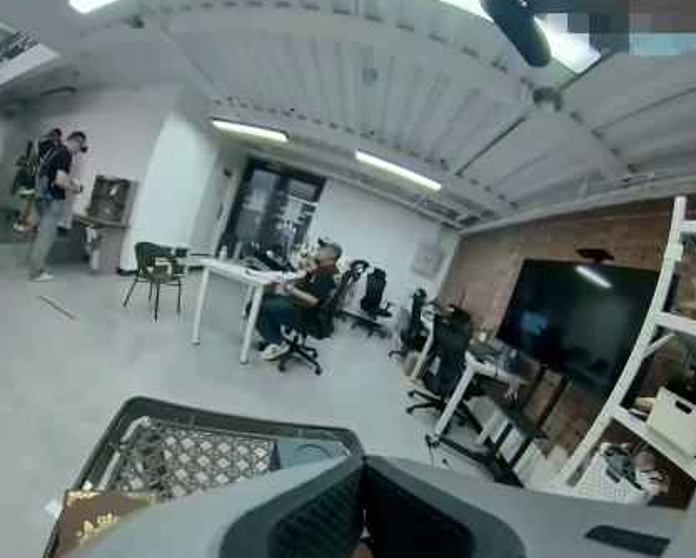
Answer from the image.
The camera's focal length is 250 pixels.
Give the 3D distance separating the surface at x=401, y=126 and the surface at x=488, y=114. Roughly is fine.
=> ~1.1 m.
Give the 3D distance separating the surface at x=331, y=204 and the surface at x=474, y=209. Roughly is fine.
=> ~2.7 m.
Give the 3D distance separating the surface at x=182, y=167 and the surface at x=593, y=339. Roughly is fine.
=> ~5.3 m.
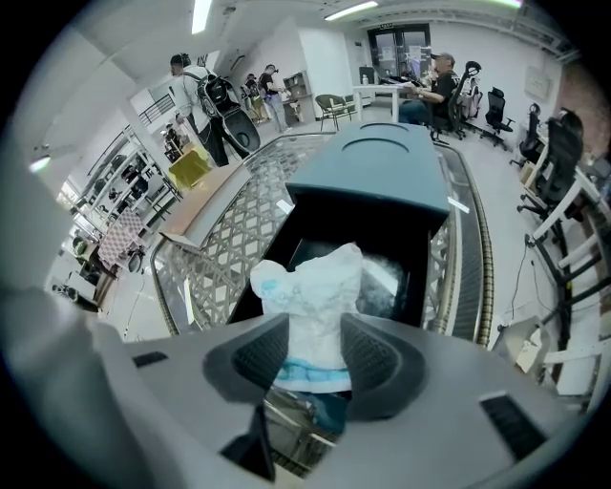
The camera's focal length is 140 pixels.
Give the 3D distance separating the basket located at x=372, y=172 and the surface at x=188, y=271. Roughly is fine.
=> ~0.3 m.
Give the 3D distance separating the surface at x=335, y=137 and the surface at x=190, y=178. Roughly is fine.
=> ~2.6 m.
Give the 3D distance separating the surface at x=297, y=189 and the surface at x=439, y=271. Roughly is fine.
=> ~0.2 m.
